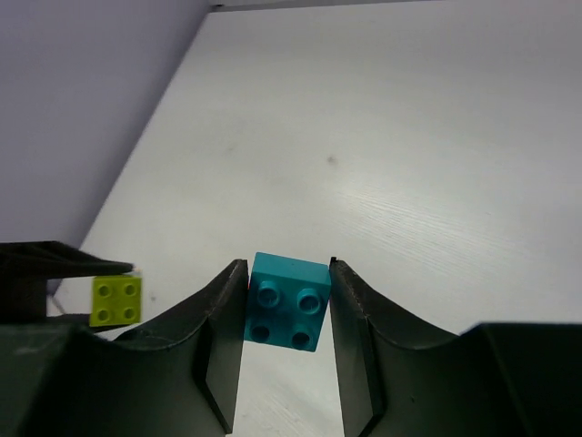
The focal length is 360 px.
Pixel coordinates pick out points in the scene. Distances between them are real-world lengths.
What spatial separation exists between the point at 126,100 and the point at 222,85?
23.7 cm

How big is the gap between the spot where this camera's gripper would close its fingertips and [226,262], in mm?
383

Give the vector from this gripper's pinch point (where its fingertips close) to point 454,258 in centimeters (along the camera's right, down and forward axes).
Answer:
(16.7, 2.0, 20.9)

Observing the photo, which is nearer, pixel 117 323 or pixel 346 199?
pixel 117 323

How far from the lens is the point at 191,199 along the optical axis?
612 millimetres

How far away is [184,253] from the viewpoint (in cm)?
57.4

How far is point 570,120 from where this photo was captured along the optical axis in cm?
34.5

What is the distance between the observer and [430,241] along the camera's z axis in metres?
0.376

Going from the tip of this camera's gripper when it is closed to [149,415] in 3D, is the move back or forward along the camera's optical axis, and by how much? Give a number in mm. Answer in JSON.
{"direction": "back", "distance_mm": 92}

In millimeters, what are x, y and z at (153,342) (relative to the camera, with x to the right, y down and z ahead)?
(-24, 22, 63)

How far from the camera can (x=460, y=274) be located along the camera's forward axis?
35.0cm

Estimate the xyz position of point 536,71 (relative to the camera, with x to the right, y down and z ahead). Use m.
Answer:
(0.266, -0.155, 0.378)

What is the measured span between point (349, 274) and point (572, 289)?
0.937ft

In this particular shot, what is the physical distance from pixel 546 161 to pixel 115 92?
759mm

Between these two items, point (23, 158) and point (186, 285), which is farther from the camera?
point (23, 158)

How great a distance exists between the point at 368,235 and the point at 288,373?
184mm

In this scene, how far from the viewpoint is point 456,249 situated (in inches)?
14.16

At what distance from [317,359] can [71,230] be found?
63.8cm

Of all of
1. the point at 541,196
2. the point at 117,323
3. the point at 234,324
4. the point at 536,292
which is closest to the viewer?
the point at 234,324

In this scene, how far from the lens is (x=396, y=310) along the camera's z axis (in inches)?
3.52

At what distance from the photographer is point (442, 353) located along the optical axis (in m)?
0.042

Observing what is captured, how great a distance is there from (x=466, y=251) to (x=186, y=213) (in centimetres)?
43.2

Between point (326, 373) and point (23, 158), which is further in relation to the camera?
point (23, 158)

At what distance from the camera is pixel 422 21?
482 mm

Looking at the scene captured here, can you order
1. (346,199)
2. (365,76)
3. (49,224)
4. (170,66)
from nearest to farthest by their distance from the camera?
1. (346,199)
2. (365,76)
3. (49,224)
4. (170,66)

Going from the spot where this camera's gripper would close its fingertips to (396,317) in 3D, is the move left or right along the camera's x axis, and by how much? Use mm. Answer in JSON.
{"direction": "right", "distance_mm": 25}

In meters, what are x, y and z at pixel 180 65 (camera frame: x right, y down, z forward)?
(-0.241, -0.340, 0.799)
